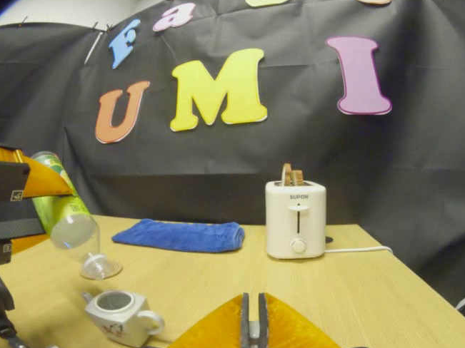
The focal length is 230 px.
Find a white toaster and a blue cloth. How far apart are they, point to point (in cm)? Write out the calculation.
White toaster: at (295, 202), depth ≈ 43.2 cm
Blue cloth: at (174, 237), depth ≈ 55.2 cm
Offset across the image ≈ 30.6 cm
Depth offset = 55.2 - 43.2 = 12.0 cm
Total distance = √(offset across the image² + depth offset²) = √(30.6² + 12.0²) = 32.9 cm
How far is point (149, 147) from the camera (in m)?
0.755
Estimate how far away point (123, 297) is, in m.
0.198
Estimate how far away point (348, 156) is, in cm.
60.1
